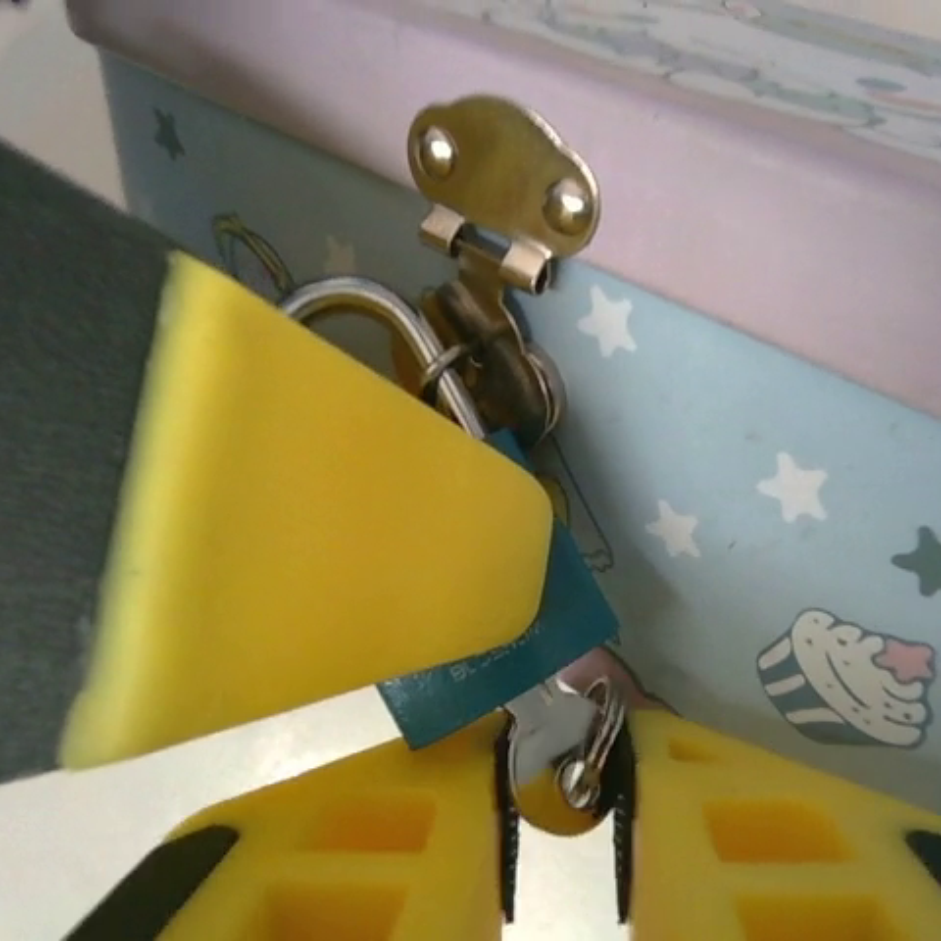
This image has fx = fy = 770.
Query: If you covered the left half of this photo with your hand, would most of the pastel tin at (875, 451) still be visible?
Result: yes
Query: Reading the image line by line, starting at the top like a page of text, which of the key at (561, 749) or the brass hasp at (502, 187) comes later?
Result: the key
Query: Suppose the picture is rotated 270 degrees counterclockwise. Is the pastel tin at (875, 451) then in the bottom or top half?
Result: bottom
